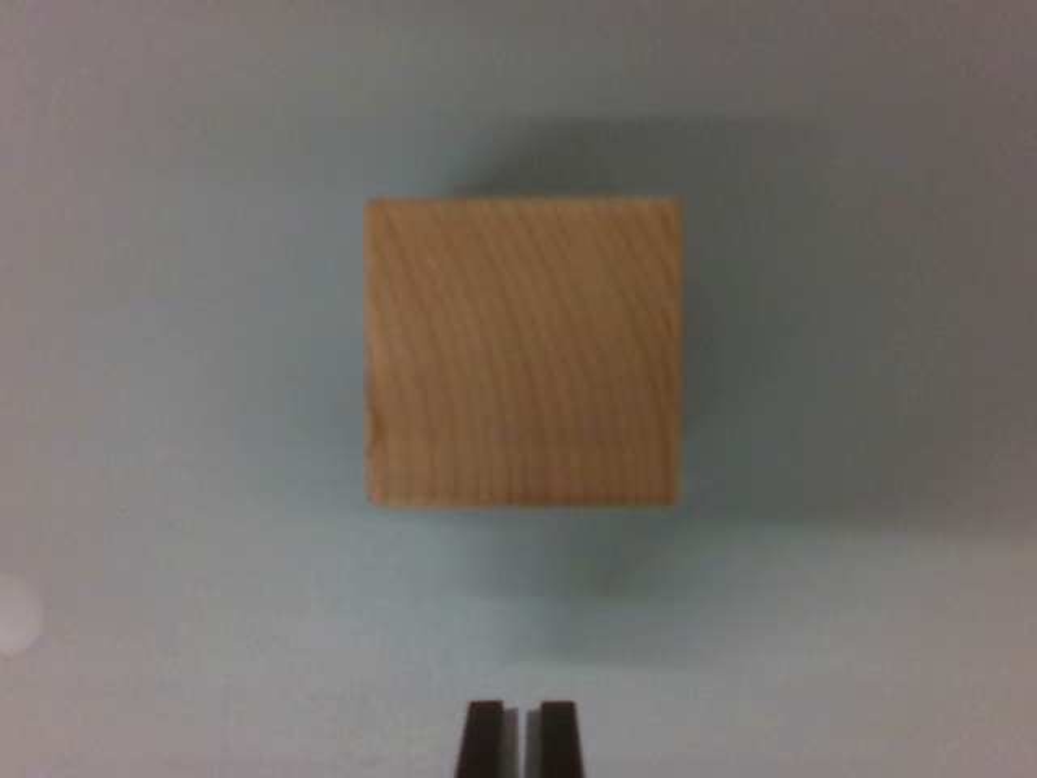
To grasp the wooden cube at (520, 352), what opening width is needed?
roughly 44 mm
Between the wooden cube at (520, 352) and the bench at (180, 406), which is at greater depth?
The bench is farther.
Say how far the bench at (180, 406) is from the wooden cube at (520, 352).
My estimate is 78 mm.
